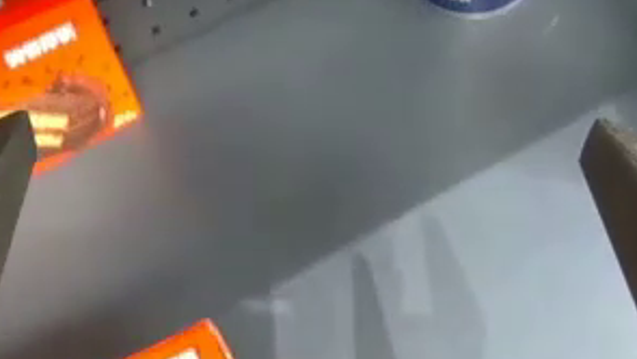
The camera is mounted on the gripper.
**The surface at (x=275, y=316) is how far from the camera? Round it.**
~33 cm

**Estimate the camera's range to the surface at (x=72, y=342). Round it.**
~33 cm

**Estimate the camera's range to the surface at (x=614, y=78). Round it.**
~40 cm

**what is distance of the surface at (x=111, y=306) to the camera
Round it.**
~34 cm

